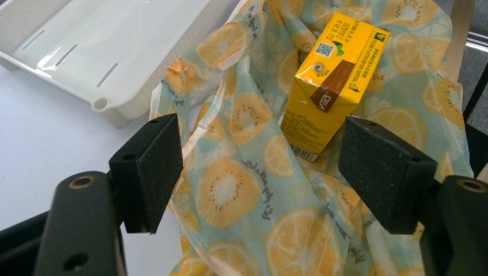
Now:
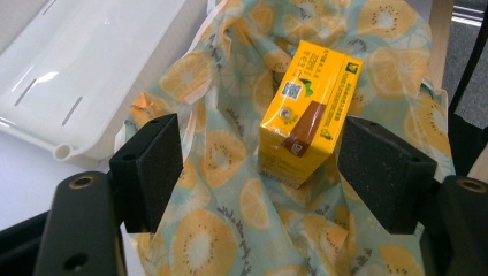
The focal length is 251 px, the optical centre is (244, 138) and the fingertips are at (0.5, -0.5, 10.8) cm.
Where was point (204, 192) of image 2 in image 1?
[230, 146]
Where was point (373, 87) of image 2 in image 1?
[394, 67]
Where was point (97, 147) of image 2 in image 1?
[131, 104]
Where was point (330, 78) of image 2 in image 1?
[360, 43]
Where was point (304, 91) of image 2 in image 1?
[336, 51]
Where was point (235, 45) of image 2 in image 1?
[268, 22]
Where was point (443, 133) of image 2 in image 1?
[458, 111]
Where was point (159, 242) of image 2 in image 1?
[182, 192]
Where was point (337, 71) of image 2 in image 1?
[366, 39]
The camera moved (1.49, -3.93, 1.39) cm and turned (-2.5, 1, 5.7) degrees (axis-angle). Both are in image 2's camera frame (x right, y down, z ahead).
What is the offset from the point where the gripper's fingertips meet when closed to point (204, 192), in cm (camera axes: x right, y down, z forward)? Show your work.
In image 1: (230, 146)
Lens distortion: small
Corrected for the turn = (230, 146) rotated by (2.5, -1, -5.7) degrees = (226, 137)
Disparity in y = 137 - 192 = -55 px
Pixels from centre = 137 - 138 = -1 px
Depth = (focal length * move down - pixels from centre * move ahead) / disparity = (251 * (-3.93) - (-1) * 1.39) / (-55) = (-986.43 - (-1.39)) / (-55) = -985.04 / (-55) = 17.9 cm
Right of the camera = (x - centre x) * depth / focal length = (204 - 244) * 17.9 / 251 = -2.9 cm
Down from the camera = (y - centre y) * depth / focal length = (192 - 138) * 17.9 / 251 = 3.9 cm
From the fingertips = (right, down, depth) - fingertips = (-2.9, 3.9, 17.9) - (0.5, -0.5, 10.8) = (-3.4, 4.4, 7.1) cm
Is that point where the fingertips would close? no
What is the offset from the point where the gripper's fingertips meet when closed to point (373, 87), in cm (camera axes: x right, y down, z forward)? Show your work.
In image 1: (394, 67)
Lens distortion: small
Corrected for the turn = (394, 67) rotated by (2.5, -1, -5.7) degrees = (382, 41)
Disparity in y = 41 - 87 = -46 px
Pixels from centre = 41 - 138 = -97 px
Depth = (focal length * move down - pixels from centre * move ahead) / disparity = (251 * (-3.93) - (-97) * 1.39) / (-46) = (-986.43 - (-134.83)) / (-46) = -851.6 / (-46) = 18.5 cm
Right of the camera = (x - centre x) * depth / focal length = (373 - 244) * 18.5 / 251 = 9.5 cm
Down from the camera = (y - centre y) * depth / focal length = (87 - 138) * 18.5 / 251 = -3.8 cm
From the fingertips = (right, down, depth) - fingertips = (9.5, -3.8, 18.5) - (0.5, -0.5, 10.8) = (9.0, -3.3, 7.7) cm
Is that point where the fingertips would close? no
